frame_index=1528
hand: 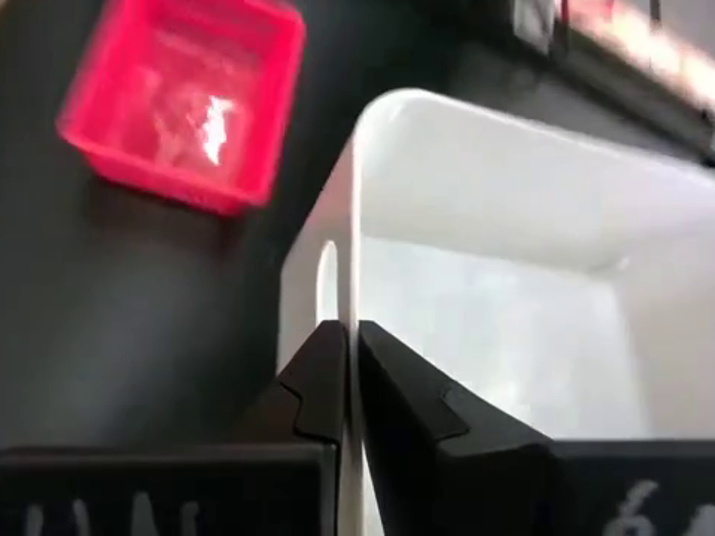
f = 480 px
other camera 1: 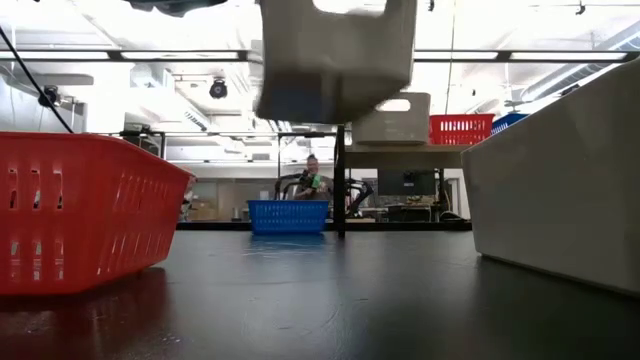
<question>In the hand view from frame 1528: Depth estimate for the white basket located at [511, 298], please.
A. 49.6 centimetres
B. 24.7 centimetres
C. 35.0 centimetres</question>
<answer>B</answer>
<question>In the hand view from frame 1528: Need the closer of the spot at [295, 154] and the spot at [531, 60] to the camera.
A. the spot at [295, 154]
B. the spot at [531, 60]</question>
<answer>A</answer>
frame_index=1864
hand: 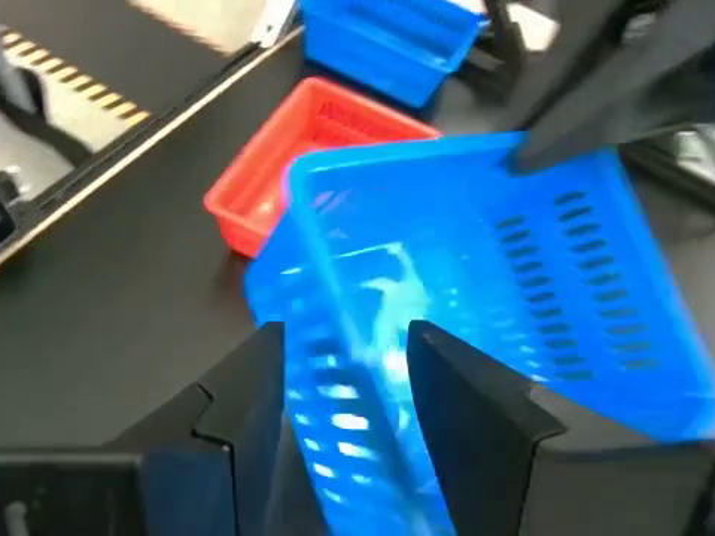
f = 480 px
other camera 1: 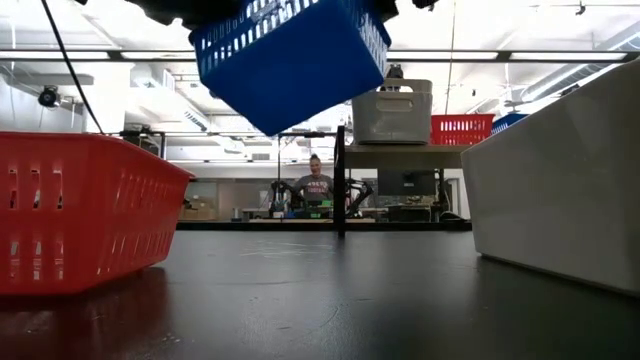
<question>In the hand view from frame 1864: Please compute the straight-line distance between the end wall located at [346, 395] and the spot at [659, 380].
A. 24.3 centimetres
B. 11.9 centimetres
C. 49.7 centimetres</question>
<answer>B</answer>
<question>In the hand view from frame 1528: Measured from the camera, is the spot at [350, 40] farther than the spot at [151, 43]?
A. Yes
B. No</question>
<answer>A</answer>
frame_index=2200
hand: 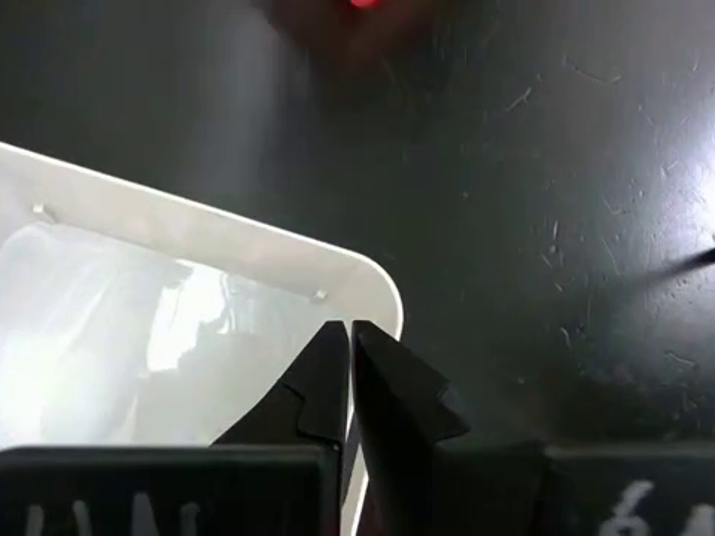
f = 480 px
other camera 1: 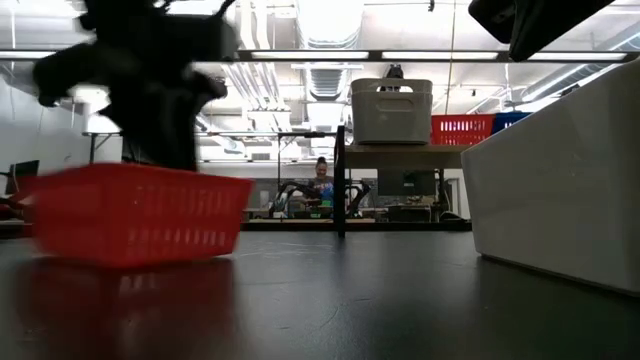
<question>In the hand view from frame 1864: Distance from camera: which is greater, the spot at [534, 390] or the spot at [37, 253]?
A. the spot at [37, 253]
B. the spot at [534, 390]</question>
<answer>A</answer>
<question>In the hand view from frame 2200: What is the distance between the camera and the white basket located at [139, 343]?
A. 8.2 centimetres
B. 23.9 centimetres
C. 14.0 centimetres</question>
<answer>B</answer>
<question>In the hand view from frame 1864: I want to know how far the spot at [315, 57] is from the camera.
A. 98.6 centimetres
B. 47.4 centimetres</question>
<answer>B</answer>
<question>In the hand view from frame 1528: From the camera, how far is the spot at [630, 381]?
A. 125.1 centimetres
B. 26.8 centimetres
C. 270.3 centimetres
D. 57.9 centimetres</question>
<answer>B</answer>
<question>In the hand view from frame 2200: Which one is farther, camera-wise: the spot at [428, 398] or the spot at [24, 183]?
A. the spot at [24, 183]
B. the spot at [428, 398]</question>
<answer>A</answer>
